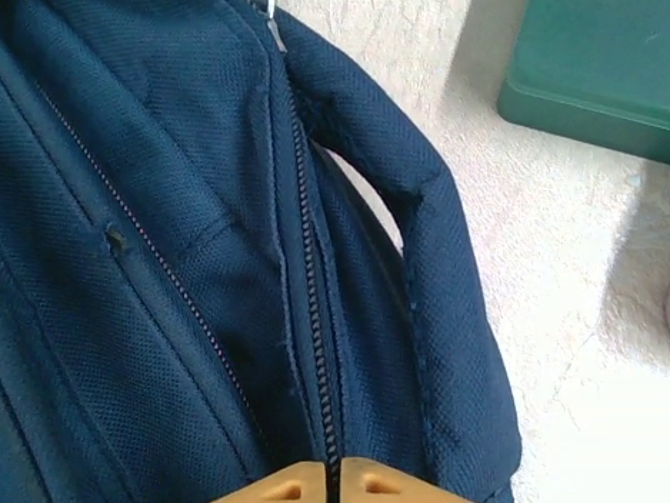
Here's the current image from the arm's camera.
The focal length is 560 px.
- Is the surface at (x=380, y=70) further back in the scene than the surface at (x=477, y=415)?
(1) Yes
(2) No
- 1
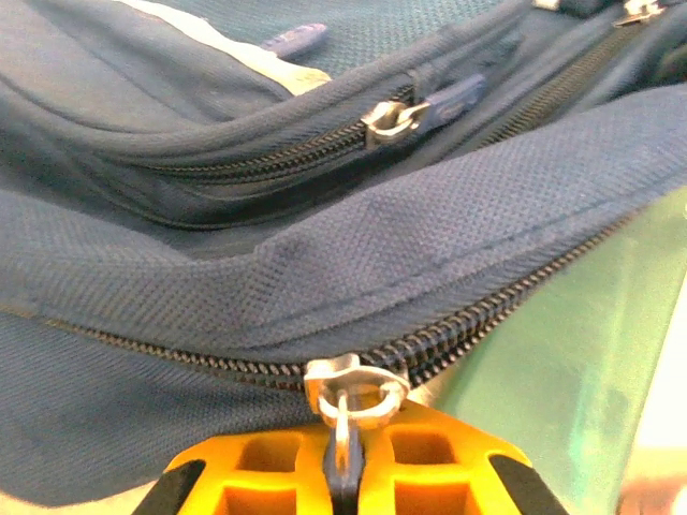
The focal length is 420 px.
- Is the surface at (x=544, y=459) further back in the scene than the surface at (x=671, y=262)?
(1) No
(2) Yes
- 1
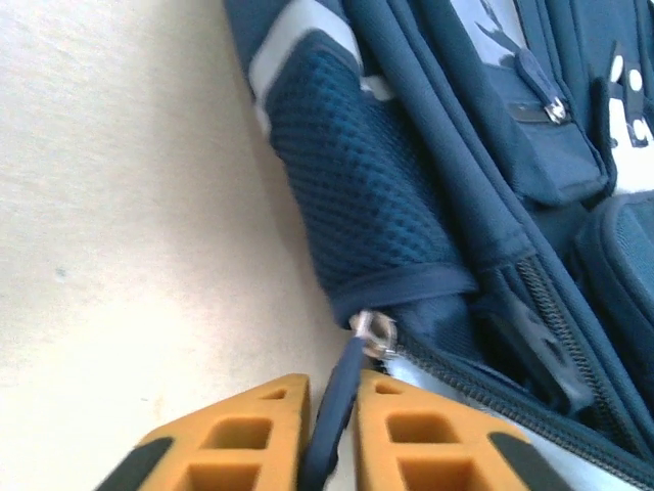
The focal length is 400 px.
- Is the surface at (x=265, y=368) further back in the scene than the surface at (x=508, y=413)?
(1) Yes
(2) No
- 1
